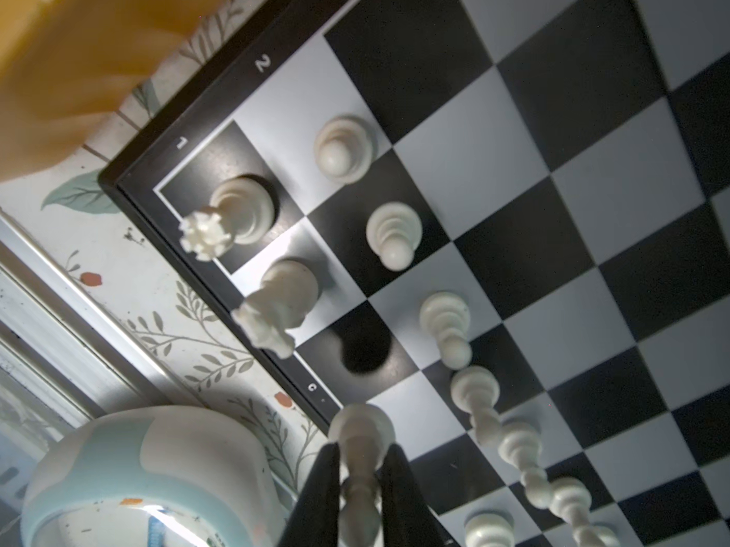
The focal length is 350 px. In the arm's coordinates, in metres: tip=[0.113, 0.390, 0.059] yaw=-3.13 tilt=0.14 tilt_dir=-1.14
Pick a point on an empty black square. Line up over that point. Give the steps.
Empty black square: pixel (356, 350)
Going straight down, the gripper lands at: (359, 464)
Error right in the image ≈ -0.003 m
Error up in the image ≈ 0.014 m
Image right, in the arm's axes = (cos(yaw), sin(yaw)) = (cos(-3.13), sin(-3.13)) = (-1.000, -0.012)
Image up, in the arm's axes = (-sin(yaw), cos(yaw)) = (0.012, -1.000)
Move = error right × image right + error up × image up = -0.003 × (-1.000, -0.012) + 0.014 × (0.012, -1.000) = (0.003, -0.014) m
New position = tip + move = (0.113, 0.390) + (0.003, -0.014) = (0.116, 0.376) m
Distance to move = √(0.003² + (-0.014)²) = 0.014 m
Already lined up (within 0.02 m)? 0.014 < 0.02, so yes
